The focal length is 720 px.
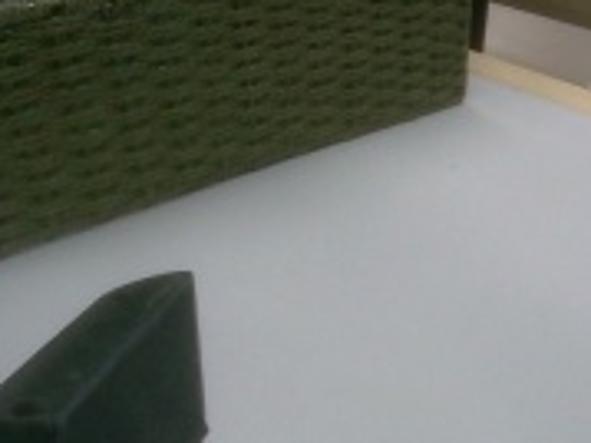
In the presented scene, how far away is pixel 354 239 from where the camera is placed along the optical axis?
38.9cm

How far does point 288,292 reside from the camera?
35.1 centimetres

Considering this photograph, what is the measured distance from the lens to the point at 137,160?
41.3 centimetres

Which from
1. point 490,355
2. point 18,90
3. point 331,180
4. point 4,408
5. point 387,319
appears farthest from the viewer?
point 331,180

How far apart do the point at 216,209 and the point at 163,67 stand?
0.269 ft

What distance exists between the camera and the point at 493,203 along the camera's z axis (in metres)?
0.413

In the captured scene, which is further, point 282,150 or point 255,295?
point 282,150

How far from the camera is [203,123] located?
42.9 centimetres

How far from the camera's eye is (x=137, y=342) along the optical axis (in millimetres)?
83

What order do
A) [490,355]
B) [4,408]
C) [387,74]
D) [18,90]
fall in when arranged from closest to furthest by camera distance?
[4,408]
[490,355]
[18,90]
[387,74]

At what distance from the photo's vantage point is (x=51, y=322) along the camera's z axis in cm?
34.3

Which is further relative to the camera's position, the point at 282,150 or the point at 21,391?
the point at 282,150

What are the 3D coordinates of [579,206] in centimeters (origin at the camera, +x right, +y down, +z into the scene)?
(16.7, -0.9, 40.4)

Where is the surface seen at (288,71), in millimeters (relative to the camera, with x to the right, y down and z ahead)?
(-2, -91, 449)

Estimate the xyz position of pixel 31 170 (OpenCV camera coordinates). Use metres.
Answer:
(-0.129, -0.025, 0.383)

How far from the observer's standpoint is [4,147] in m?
0.373

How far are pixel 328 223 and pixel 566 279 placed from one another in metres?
0.133

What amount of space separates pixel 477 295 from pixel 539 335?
39 millimetres

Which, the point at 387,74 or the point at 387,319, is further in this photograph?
the point at 387,74

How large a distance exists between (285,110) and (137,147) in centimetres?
9.7

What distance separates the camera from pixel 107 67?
1.267 ft

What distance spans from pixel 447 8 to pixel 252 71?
16.3cm

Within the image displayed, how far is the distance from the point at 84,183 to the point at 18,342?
101 millimetres
